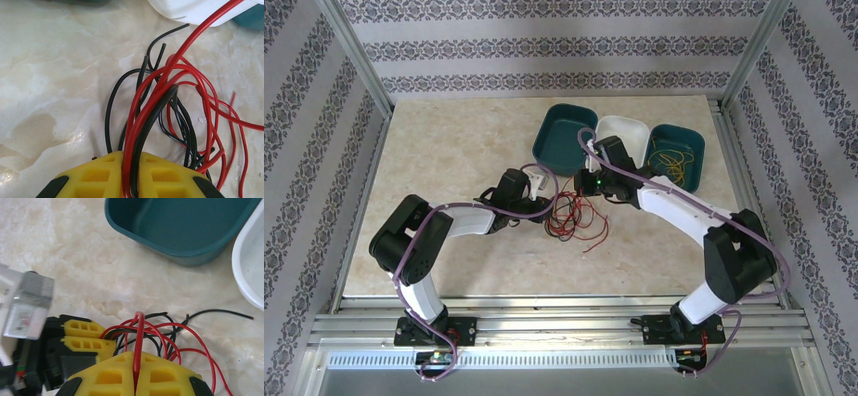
Query: What's the depth to pixel x=226, y=341?
(a) 0.112 m (b) 0.182 m
Result: (b)
Query: Let me know the depth of pixel x=77, y=312.
(a) 0.132 m (b) 0.282 m (c) 0.413 m (d) 0.193 m
Result: (b)
Query: What's the z-distance of pixel x=88, y=226 from the camera?
(a) 0.307 m (b) 0.140 m
Result: (a)
